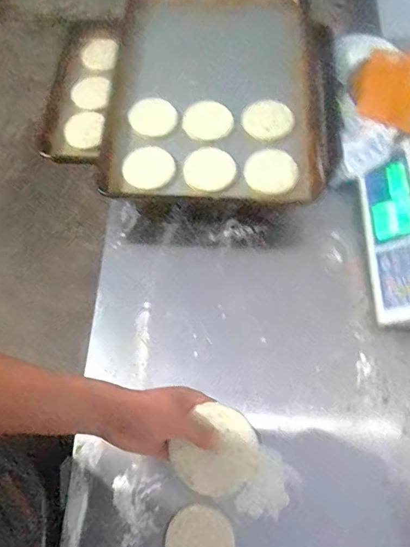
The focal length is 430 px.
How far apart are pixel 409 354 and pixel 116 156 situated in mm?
628

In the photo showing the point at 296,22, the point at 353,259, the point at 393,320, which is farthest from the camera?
the point at 296,22

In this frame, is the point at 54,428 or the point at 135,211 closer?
the point at 54,428

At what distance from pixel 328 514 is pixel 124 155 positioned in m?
0.703

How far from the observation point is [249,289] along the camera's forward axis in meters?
0.764

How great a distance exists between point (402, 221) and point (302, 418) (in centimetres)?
37.2

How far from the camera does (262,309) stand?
0.748 m

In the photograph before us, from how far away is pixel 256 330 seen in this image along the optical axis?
2.418ft

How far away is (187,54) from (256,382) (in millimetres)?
707

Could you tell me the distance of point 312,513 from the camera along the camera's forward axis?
633mm

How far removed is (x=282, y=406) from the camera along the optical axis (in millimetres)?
693

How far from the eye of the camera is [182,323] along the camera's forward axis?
74.6cm

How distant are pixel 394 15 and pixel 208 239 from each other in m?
1.713

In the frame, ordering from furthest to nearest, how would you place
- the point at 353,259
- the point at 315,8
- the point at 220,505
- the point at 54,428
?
the point at 315,8, the point at 353,259, the point at 220,505, the point at 54,428

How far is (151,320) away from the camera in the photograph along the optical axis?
750mm

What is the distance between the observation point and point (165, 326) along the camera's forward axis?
0.746 meters

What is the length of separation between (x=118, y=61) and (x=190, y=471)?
85.1 centimetres

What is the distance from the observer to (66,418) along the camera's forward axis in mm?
431

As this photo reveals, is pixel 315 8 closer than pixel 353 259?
No

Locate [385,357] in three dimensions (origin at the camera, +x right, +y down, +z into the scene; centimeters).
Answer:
(29.6, 13.8, 71.0)

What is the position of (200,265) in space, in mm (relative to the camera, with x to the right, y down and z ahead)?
(-9, -14, 789)

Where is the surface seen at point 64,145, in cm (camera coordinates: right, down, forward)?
(-29.4, -26.6, 88.9)
